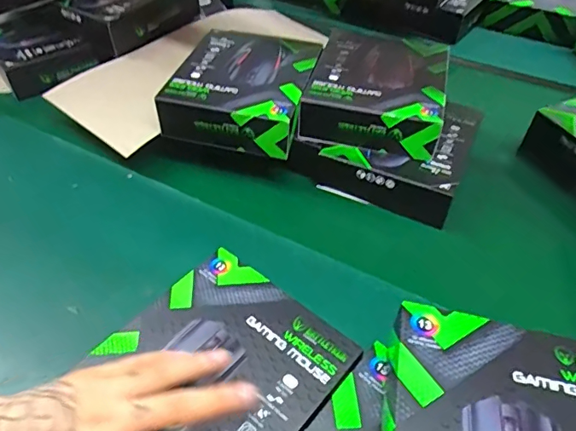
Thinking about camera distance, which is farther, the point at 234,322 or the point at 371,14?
the point at 371,14

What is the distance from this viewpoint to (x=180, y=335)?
370mm

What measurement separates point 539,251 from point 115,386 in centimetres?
45.1

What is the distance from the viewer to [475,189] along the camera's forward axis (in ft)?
1.930

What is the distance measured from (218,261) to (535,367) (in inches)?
10.01

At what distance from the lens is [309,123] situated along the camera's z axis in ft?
1.809

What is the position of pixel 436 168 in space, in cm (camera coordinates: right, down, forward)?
(16.7, -5.3, 53.7)

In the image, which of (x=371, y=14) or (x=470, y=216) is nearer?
(x=470, y=216)

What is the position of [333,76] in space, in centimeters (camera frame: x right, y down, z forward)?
(5.4, -16.7, 56.9)

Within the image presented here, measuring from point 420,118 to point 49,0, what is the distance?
1.834ft

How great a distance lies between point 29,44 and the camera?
0.706m

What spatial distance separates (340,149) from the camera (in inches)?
21.91

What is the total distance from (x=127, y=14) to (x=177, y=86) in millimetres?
223

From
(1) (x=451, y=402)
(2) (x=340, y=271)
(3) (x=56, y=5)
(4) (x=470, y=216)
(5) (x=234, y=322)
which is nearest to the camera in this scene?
(1) (x=451, y=402)

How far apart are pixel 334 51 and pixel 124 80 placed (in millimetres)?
310

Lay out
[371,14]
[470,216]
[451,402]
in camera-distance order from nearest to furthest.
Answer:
[451,402], [470,216], [371,14]

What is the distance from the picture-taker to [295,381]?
0.347 m

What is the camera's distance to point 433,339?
1.044 ft

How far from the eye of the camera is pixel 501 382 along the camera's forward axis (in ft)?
0.984

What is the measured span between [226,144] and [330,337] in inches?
10.52

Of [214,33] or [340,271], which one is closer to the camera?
[340,271]

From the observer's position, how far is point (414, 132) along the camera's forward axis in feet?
1.724

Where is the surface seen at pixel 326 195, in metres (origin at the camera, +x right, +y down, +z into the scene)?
(0.047, -0.025, 0.585)
